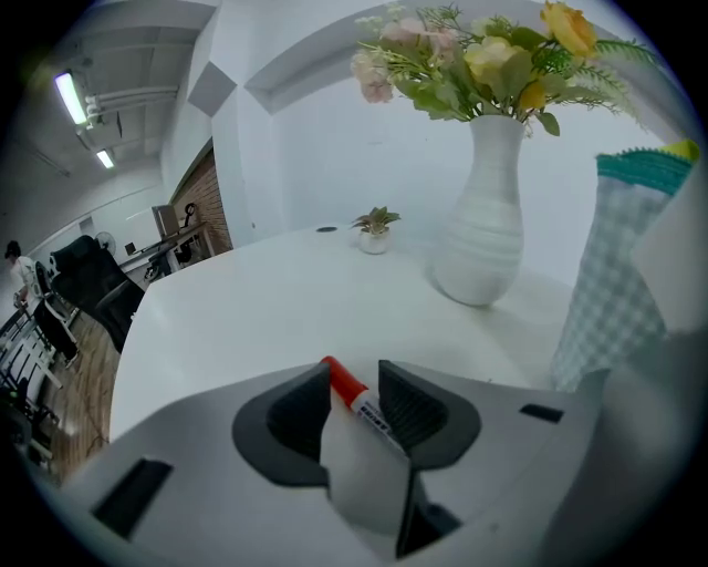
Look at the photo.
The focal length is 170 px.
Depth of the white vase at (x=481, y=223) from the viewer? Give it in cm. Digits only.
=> 13.3
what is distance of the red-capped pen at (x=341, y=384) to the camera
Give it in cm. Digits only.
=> 11.0
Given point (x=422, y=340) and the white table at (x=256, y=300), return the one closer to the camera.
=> point (x=422, y=340)
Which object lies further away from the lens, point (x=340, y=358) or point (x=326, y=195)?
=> point (x=326, y=195)
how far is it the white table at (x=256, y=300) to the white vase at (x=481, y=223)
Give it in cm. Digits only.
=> 27.4
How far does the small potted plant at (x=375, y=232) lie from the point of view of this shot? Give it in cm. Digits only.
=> 28.7
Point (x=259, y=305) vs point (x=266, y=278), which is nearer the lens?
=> point (x=259, y=305)
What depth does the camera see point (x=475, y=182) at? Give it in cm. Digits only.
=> 13.3
